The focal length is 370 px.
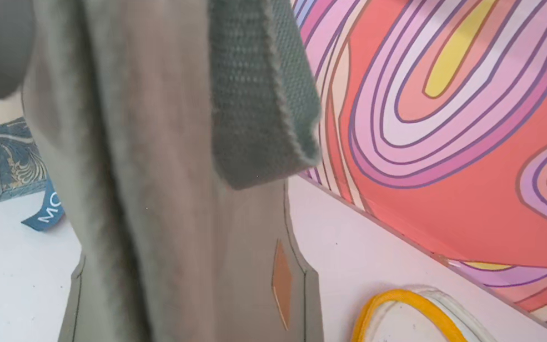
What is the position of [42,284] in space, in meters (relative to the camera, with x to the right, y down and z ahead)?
(-0.236, 0.109, 0.337)

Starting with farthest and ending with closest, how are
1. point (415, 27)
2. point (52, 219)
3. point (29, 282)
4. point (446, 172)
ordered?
point (446, 172) > point (415, 27) > point (52, 219) > point (29, 282)

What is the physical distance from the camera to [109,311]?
0.056m

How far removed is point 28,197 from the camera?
392 mm

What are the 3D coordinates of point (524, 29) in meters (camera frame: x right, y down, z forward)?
(0.270, -0.148, 0.504)

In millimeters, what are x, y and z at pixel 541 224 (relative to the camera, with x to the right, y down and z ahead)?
(338, 66, 594)

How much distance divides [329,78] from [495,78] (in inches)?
7.56

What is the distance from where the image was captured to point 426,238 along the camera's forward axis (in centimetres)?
65.4

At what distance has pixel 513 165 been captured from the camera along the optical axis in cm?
57.2

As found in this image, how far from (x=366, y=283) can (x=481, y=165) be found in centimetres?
21.5

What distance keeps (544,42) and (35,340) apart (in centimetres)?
61.4

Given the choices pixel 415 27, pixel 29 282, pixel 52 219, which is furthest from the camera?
pixel 415 27

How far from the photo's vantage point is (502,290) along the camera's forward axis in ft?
2.137

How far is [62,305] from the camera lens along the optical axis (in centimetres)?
33.3

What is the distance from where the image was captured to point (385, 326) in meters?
0.497

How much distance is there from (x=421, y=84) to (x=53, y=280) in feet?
1.685

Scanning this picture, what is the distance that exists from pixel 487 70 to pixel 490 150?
100 millimetres

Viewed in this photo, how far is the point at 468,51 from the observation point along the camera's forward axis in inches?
20.82

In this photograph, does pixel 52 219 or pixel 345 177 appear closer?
pixel 52 219

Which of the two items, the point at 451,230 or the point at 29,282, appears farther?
the point at 451,230

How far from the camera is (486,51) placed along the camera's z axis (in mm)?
524

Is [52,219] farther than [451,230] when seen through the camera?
No

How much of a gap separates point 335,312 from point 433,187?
24.6 cm
